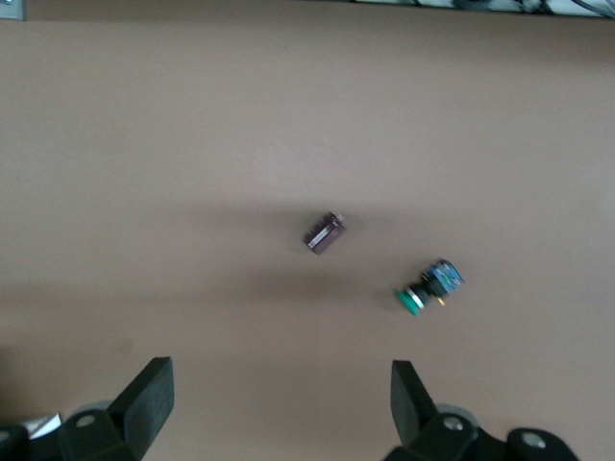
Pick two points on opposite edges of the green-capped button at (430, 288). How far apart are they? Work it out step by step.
Actual span ≈ 8.0 cm
Edges: (406, 308), (456, 269)
Span in the image = sqrt((456 - 406)^2 + (308 - 269)^2) = 63 px
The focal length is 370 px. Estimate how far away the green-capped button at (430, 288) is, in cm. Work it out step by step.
Distance = focal length * actual span / span in the image = 370 * 8.0 / 63 = 47.0 cm
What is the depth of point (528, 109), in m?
0.465
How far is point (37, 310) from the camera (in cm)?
50.3
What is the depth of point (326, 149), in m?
0.472
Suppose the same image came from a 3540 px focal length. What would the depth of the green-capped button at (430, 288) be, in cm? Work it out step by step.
Distance = focal length * actual span / span in the image = 3540 * 8.0 / 63 = 449.5 cm
